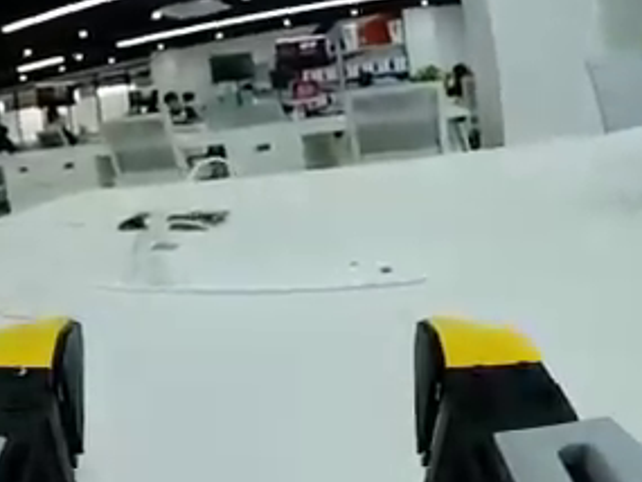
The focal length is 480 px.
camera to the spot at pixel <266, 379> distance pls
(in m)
Seen from the camera, the spot at pixel <266, 379> lies at a depth of 0.3 meters.
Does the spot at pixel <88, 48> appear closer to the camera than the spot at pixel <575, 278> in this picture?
nope
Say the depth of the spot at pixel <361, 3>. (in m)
The z-distance from the camera to the spot at pixel <361, 3> is 4.2 meters.
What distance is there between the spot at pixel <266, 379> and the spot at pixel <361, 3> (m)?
Measured in 3D, the distance from the spot at pixel <266, 379> to the spot at pixel <361, 3> is 4.6 meters.
